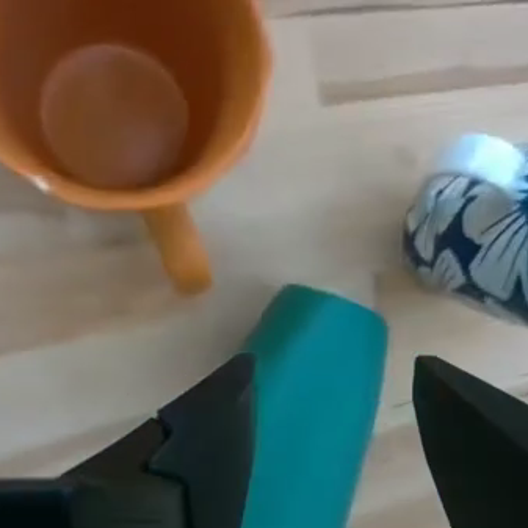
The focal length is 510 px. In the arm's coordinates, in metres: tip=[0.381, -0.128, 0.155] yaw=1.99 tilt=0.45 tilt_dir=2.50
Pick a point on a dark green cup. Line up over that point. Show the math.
Dark green cup: pixel (311, 414)
Going straight down, the gripper lands at: (197, 289)
Gap right in the picture ~ 0.025 m
Gap up in the picture ~ -0.039 m
Picture right, in the arm's axes = (cos(yaw), sin(yaw)) = (cos(1.99), sin(1.99)) = (-0.407, 0.913)
Picture up, in the arm's axes = (-sin(yaw), cos(yaw)) = (-0.913, -0.407)
Move = gap right * picture right + gap up * picture up = 0.025 * (-0.407, 0.913) + (-0.039) * (-0.913, -0.407) = (0.025, 0.039) m
New position = tip + move = (0.381, -0.128) + (0.025, 0.039) = (0.406, -0.089) m
Length of the move = sqrt(0.025**2 + 0.039**2) = 0.046 m
Already lined up (within 0.02 m)? 0.046 >= 0.02, so no
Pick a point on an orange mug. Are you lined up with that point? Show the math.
Orange mug: pixel (101, 101)
Going straight down, the gripper lands at: (197, 289)
Gap right in the picture ~ -0.039 m
Gap up in the picture ~ 0.084 m
Picture right, in the arm's axes = (cos(yaw), sin(yaw)) = (cos(1.99), sin(1.99)) = (-0.407, 0.913)
Picture up, in the arm's axes = (-sin(yaw), cos(yaw)) = (-0.913, -0.407)
Move = gap right * picture right + gap up * picture up = -0.039 * (-0.407, 0.913) + 0.084 * (-0.913, -0.407) = (-0.061, -0.070) m
New position = tip + move = (0.381, -0.128) + (-0.061, -0.070) = (0.320, -0.198) m
Length of the move = sqrt((-0.061)**2 + (-0.070)**2) = 0.093 m
Lined up (within 0.02 m)? 0.093 >= 0.02, so no
